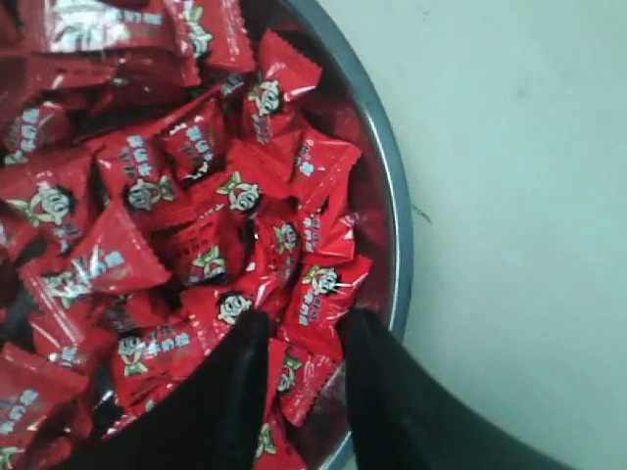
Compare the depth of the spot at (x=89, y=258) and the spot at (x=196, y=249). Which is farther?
spot at (x=196, y=249)
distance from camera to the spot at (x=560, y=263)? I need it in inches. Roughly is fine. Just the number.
10
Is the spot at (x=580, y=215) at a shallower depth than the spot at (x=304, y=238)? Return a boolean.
False
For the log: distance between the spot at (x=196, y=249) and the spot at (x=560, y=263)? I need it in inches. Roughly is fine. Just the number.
7
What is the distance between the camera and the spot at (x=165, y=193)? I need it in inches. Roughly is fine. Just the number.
7
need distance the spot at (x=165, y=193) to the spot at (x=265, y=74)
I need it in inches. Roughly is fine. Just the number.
2
